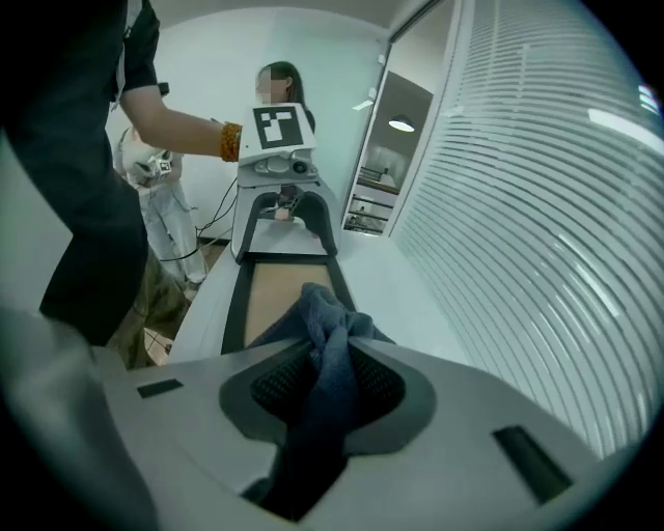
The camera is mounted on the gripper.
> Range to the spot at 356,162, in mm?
1259 mm
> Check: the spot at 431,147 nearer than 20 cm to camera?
no
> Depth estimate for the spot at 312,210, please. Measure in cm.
22.1 cm
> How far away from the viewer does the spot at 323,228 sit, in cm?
21.7 cm
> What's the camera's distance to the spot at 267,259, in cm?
18.0 cm
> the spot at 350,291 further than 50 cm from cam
no
